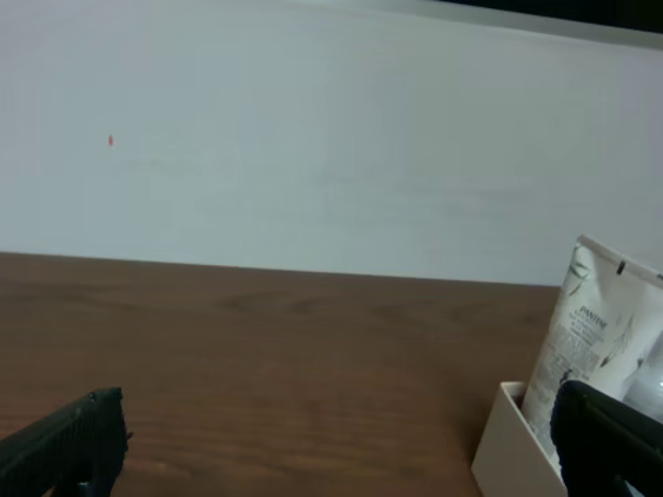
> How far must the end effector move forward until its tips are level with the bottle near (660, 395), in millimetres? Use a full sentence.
The axial distance from the jaws to the bottle near (660, 395) is 149 millimeters.
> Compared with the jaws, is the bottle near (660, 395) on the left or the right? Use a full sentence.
Horizontally, the bottle near (660, 395) is offset from the gripper to the right.
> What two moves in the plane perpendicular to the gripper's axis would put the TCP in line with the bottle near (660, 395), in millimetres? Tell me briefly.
The gripper should go 217 millimeters right and 142 millimeters down.
